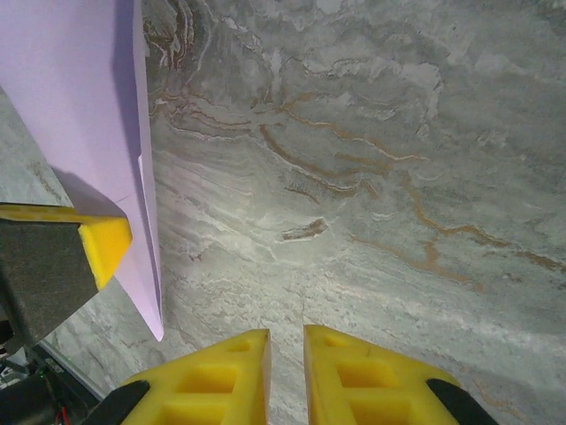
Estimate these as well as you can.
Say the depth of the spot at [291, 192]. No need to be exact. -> ~0.15 m.
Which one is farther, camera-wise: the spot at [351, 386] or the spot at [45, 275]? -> The spot at [45, 275].
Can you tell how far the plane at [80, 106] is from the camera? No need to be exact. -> ~0.16 m.
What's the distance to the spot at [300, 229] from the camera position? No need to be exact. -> ~0.15 m.
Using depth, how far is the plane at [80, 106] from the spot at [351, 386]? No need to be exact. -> ~0.17 m.
